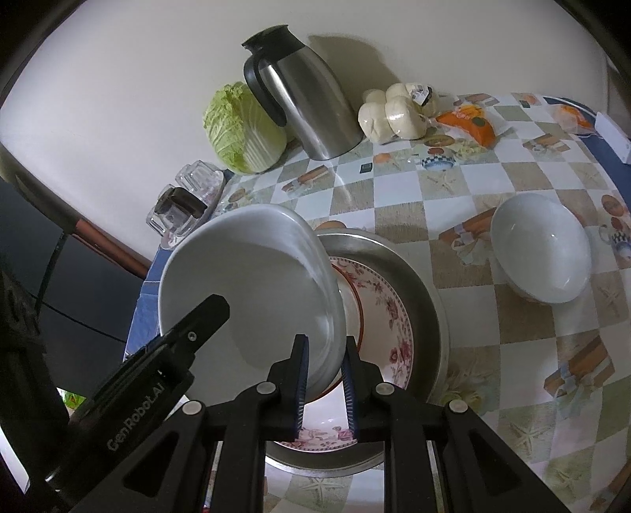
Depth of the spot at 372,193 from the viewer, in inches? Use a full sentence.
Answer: The distance between the lens and the spot at 372,193 is 12.6 in.
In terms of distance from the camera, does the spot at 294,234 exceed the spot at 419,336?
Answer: No.
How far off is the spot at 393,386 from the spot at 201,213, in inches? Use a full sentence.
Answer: In the real scene, the spot at 201,213 and the spot at 393,386 are separated by 22.5 in, point to point.
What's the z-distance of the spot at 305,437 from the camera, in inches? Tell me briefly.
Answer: The depth of the spot at 305,437 is 6.9 in.
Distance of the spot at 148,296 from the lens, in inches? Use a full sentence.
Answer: From the lens, the spot at 148,296 is about 20.6 in away.
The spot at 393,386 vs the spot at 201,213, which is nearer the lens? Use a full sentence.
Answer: In the depth comparison of the spot at 393,386 and the spot at 201,213, the closer one is the spot at 393,386.
